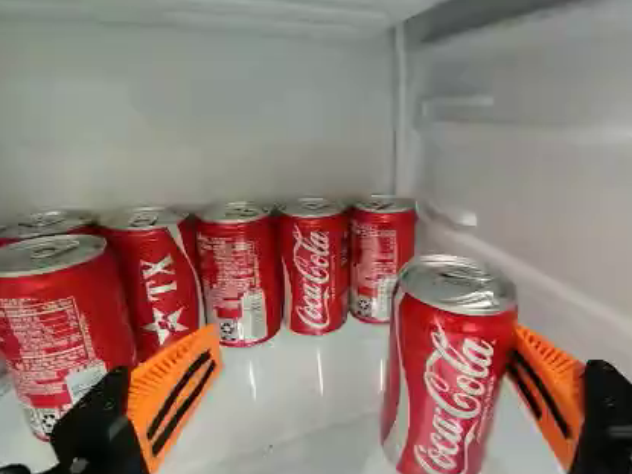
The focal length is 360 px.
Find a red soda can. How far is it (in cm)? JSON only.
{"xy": [314, 226], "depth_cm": 27.1}
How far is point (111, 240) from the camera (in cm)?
22.9
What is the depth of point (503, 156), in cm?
23.6
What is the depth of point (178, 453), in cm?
32.3
